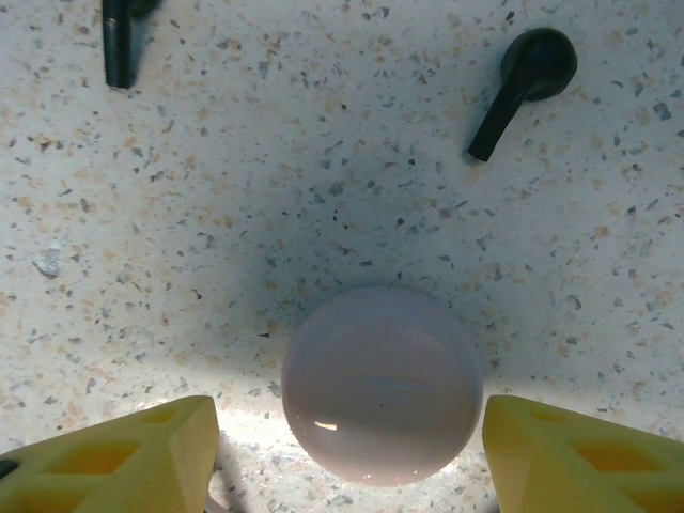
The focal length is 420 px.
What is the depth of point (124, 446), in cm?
7.1
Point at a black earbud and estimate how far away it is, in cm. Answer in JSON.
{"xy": [524, 81], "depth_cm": 9.5}
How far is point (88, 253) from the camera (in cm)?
11.6
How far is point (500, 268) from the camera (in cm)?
11.0
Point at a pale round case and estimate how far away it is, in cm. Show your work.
Pixel: (381, 398)
Endpoints: (281, 386), (482, 386)
Apparent span = 482 - 281 = 201 px
Physical span ~ 4.8 cm
Distance = focal length * physical span / apparent span = 420 * 4.8 / 201 = 10.0 cm
